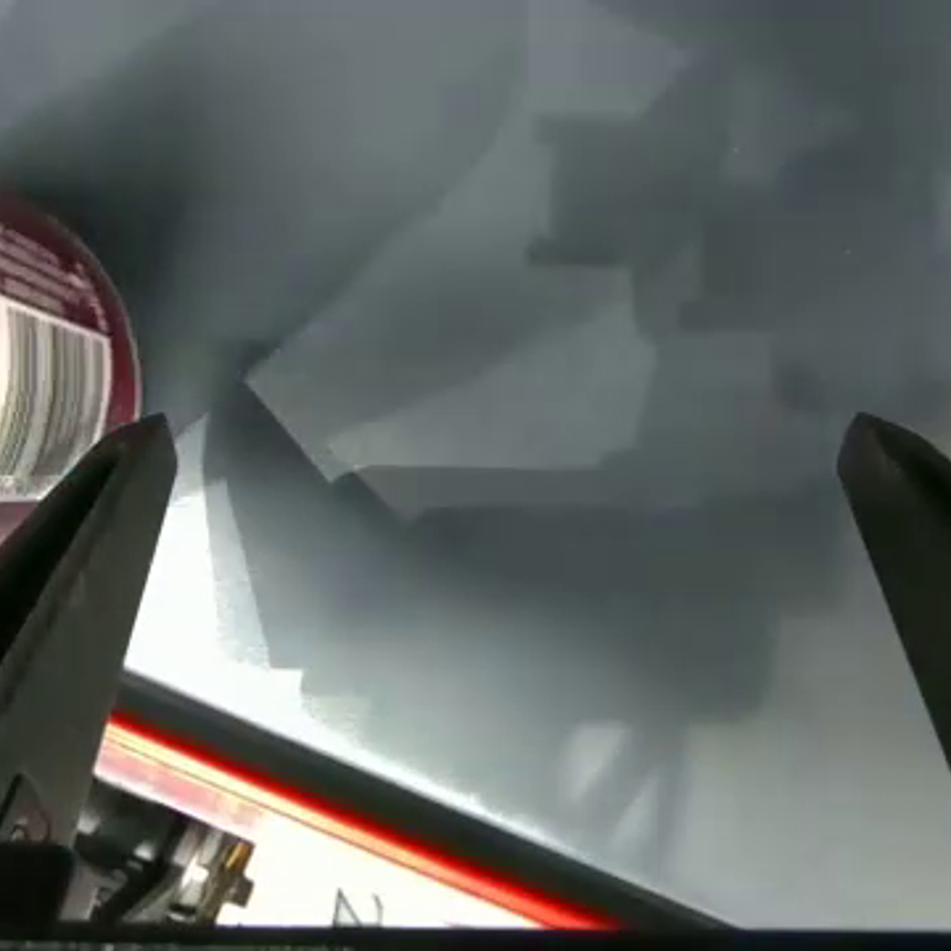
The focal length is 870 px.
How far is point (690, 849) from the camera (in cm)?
14.8
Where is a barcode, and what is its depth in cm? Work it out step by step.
Pixel: (46, 397)
Edge pixels: (24, 501), (55, 318)
Apparent size = sqrt((55 - 24)**2 + (501 - 318)**2) = 186 px
True size ~ 2.5 cm
Distance = focal length * true size / apparent size = 870 * 2.5 / 186 = 11.7 cm
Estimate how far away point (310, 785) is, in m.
0.146
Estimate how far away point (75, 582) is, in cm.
9.1
